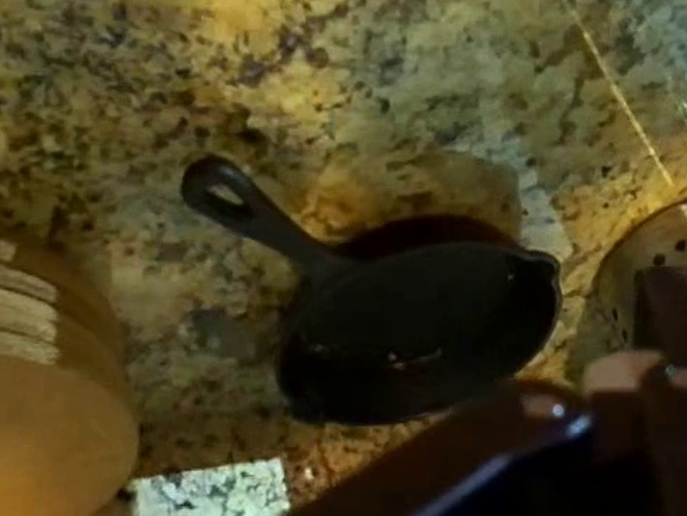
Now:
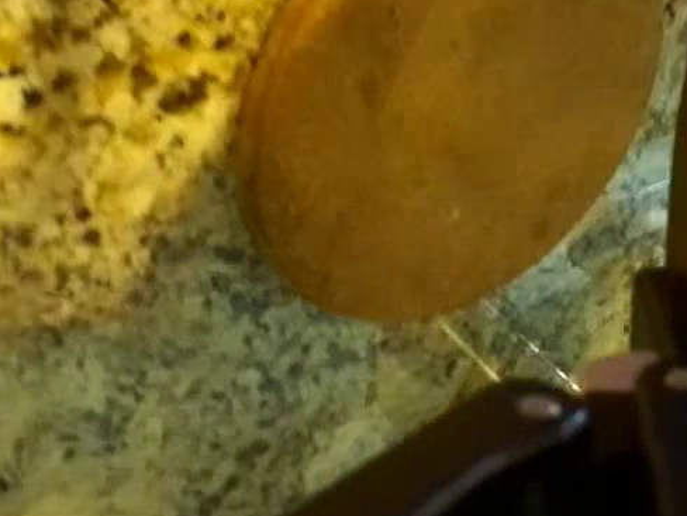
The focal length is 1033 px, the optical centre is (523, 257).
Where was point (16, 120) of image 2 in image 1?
out of view
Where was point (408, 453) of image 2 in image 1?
on the gripper
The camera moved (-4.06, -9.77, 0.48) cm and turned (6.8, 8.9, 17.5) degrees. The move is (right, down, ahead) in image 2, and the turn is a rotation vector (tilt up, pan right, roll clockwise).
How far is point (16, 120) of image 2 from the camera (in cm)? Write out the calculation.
In image 1: out of view, so can't triangulate
Estimated depth ≈ 26.1 cm
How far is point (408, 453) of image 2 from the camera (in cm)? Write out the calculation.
In image 1: it moves with the camera, so can't triangulate
Estimated depth ≈ 11.1 cm
